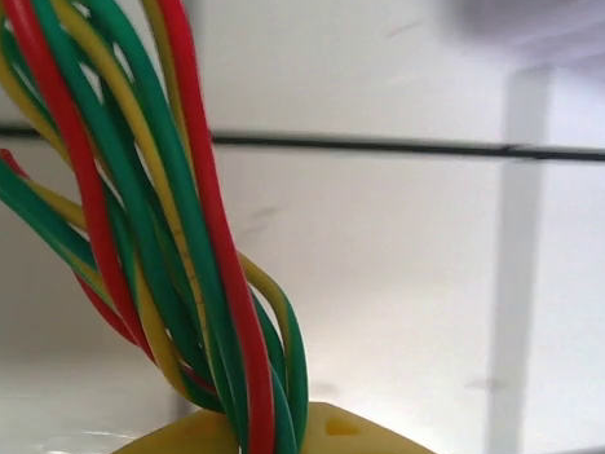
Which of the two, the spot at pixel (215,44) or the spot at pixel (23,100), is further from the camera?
the spot at pixel (215,44)
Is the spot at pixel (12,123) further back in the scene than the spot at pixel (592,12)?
no
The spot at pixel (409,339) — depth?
15.0 centimetres
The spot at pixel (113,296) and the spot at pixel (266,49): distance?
8.2 centimetres
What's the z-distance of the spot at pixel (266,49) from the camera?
12.9 centimetres
